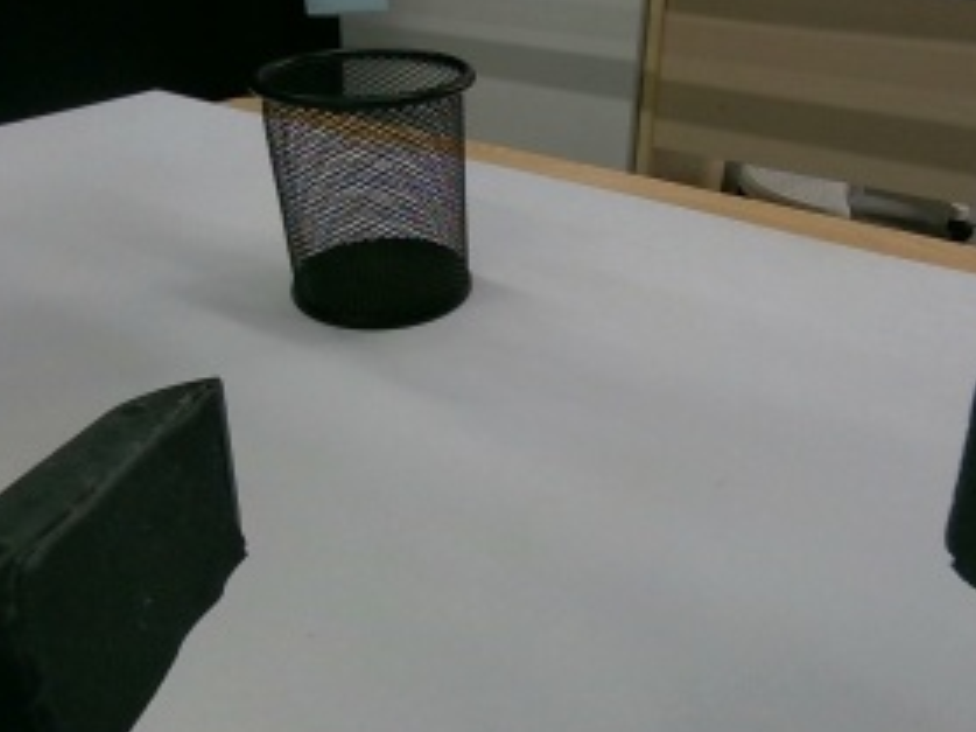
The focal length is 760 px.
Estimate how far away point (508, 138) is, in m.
1.71
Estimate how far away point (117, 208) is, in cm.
43.5
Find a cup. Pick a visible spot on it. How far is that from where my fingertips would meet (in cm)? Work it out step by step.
Where the fingertips would meet: at (583, 400), depth ≈ 11.2 cm
Cup: at (369, 183), depth ≈ 29.4 cm
Forward = object depth − fingertip depth = 29.4 − 11.2 = 18.2 cm
Right of the fingertips ≈ -6.8 cm
Down from the fingertips ≈ -7.3 cm
Total distance = √(forward² + right² + down²) = √(18.2² + (-6.8)² + (-7.3)²) = 20.8 cm
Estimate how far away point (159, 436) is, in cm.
7.7
